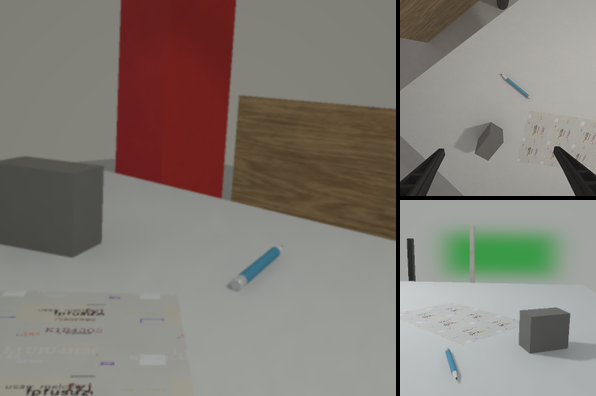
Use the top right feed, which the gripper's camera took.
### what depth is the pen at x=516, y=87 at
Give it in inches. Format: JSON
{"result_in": 14.8}

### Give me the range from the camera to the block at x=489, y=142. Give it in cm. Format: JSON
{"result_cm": 36.5}

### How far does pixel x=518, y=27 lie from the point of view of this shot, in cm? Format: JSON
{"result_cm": 33.4}

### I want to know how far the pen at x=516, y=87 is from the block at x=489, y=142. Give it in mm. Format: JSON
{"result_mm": 176}

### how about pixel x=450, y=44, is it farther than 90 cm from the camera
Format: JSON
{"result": true}

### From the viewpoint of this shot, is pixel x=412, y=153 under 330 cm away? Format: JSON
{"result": true}

